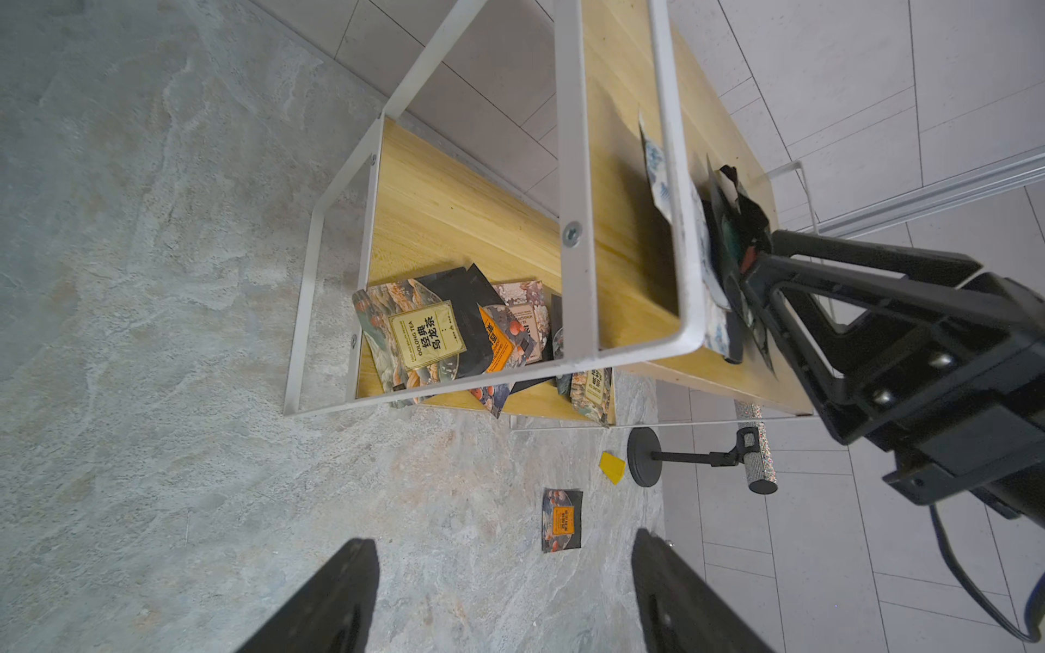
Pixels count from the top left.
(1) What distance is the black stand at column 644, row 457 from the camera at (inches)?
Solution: about 27.6 in
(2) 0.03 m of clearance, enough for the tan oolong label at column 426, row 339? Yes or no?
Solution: no
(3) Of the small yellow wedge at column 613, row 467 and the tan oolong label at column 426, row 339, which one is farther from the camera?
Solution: the small yellow wedge
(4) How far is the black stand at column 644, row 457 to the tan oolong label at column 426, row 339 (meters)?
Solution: about 0.588 m
